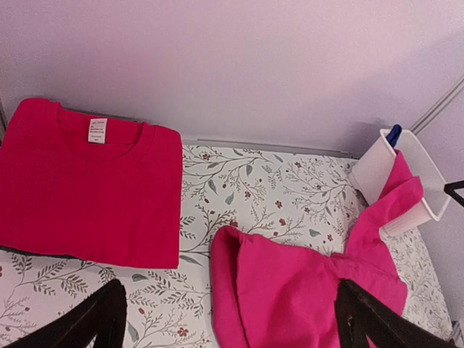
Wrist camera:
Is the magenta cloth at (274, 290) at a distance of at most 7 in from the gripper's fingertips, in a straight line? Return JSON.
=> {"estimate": false}
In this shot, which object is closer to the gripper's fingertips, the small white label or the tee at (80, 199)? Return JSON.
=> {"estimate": "tee"}
